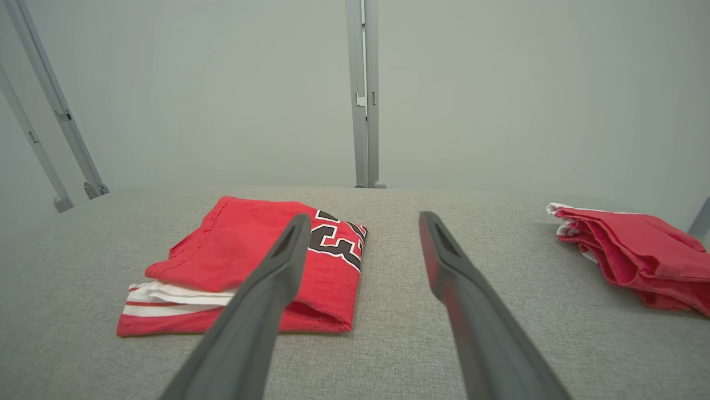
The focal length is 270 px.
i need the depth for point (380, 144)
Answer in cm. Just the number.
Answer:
80.3
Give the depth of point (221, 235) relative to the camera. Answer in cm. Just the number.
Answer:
30.9
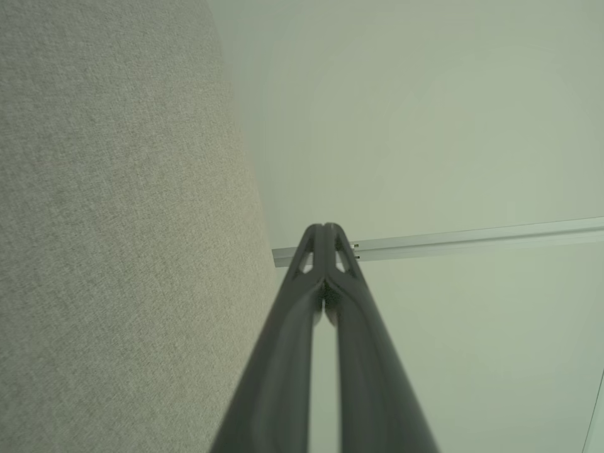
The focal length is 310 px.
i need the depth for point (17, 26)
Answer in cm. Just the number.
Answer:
14.7
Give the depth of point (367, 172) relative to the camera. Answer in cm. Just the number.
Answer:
76.7
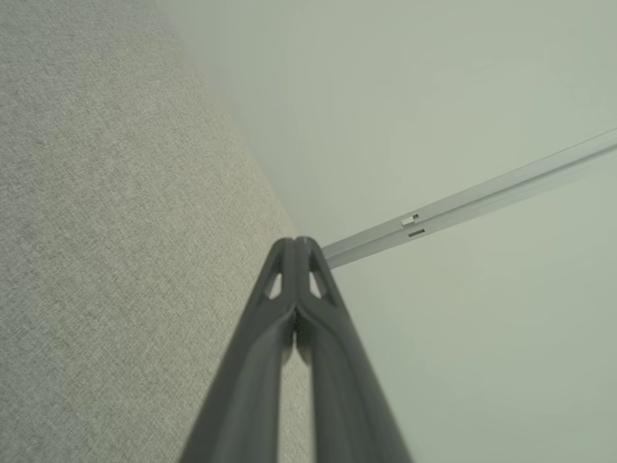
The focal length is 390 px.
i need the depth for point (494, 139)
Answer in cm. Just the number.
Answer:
74.3
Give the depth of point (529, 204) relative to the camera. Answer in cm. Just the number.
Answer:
80.2
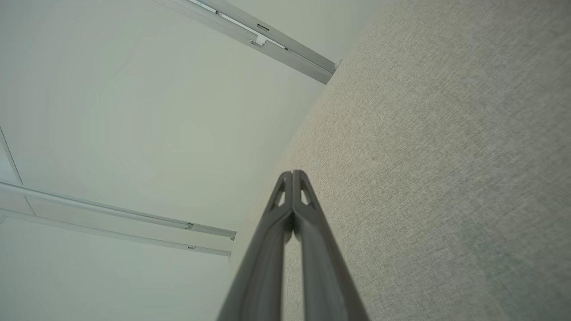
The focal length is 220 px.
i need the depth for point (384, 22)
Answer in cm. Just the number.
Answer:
28.7
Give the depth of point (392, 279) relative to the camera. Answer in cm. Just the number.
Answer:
16.5
